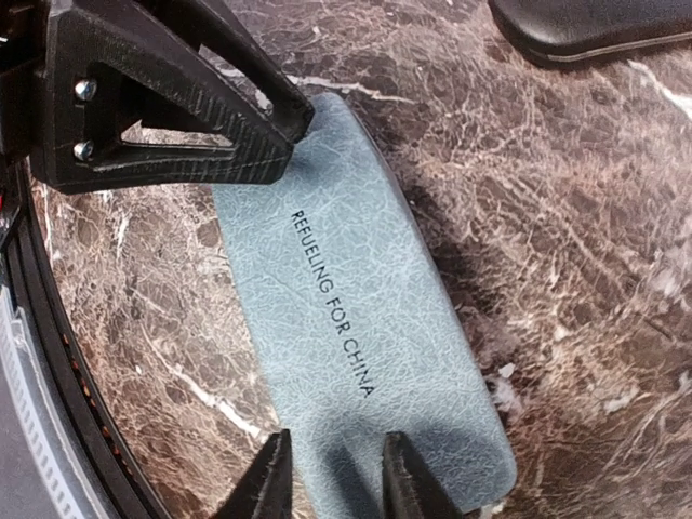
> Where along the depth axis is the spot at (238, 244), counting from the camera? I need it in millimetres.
133mm.
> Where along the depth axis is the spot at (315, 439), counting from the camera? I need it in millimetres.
107mm.
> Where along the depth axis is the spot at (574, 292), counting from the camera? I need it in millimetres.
120mm.
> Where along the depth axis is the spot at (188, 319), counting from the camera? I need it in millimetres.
177mm.
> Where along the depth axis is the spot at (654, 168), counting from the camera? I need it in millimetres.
115mm.
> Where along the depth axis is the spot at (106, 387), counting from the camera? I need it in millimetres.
190mm.
